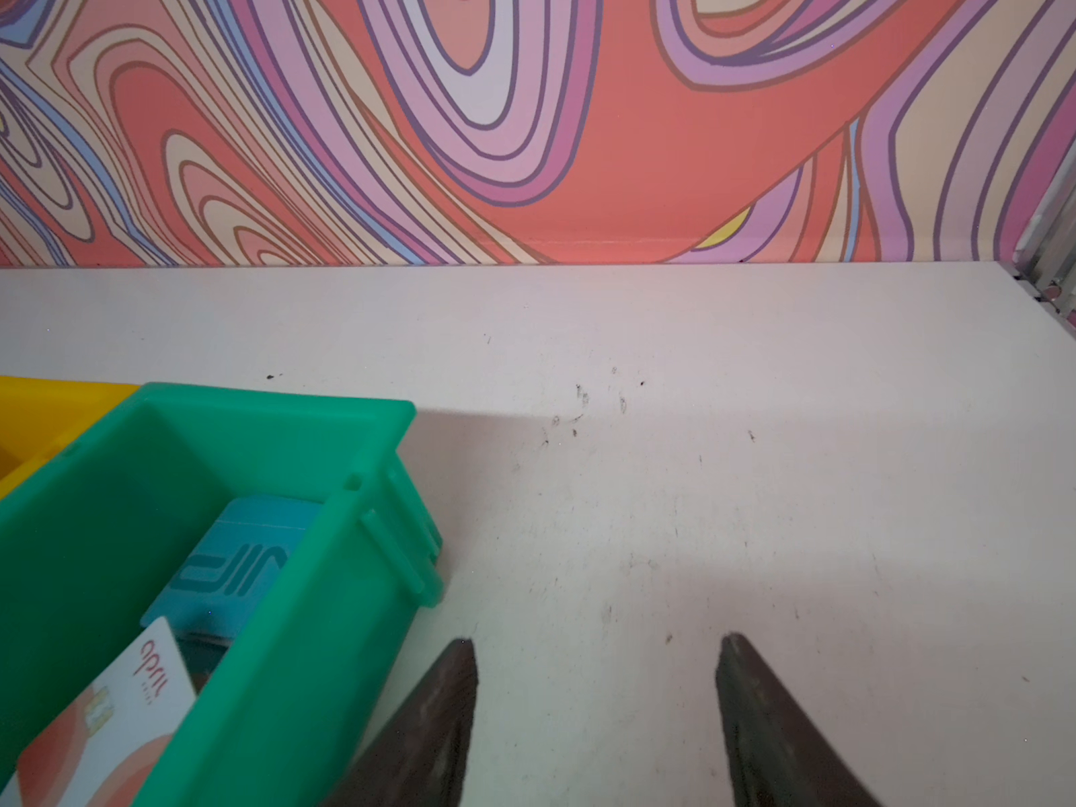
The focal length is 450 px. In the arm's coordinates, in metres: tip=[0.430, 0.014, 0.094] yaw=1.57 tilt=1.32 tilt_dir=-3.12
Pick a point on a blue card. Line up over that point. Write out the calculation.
Blue card: pixel (216, 590)
Spot straight below the gripper: (613, 765)
Offset right in the picture ≈ -0.152 m
Offset up in the picture ≈ 0.051 m
Picture right, in the arm's axes = (cos(yaw), sin(yaw)) = (cos(1.57), sin(1.57)) = (0.001, 1.000)
Picture up, in the arm's axes = (-sin(yaw), cos(yaw)) = (-1.000, 0.001)
Move = offset right * picture right + offset up * picture up = -0.152 * (0.001, 1.000) + 0.051 * (-1.000, 0.001) = (-0.051, -0.152) m
Goal = tip + move = (0.430, 0.014) + (-0.051, -0.152) = (0.379, -0.138) m
Length of the move = sqrt((-0.051)^2 + (-0.152)^2) = 0.160 m
Lined up before the move (within 0.02 m)? 0.160 >= 0.02, so no
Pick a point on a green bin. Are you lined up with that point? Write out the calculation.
Green bin: pixel (91, 533)
Spot straight below the gripper: (613, 765)
Offset right in the picture ≈ -0.181 m
Offset up in the picture ≈ 0.056 m
Picture right, in the arm's axes = (cos(yaw), sin(yaw)) = (cos(1.57), sin(1.57)) = (0.001, 1.000)
Picture up, in the arm's axes = (-sin(yaw), cos(yaw)) = (-1.000, 0.001)
Move = offset right * picture right + offset up * picture up = -0.181 * (0.001, 1.000) + 0.056 * (-1.000, 0.001) = (-0.056, -0.181) m
Goal = tip + move = (0.430, 0.014) + (-0.056, -0.181) = (0.374, -0.167) m
Length of the move = sqrt((-0.056)^2 + (-0.181)^2) = 0.189 m
Lined up (within 0.02 m)? 0.189 >= 0.02, so no
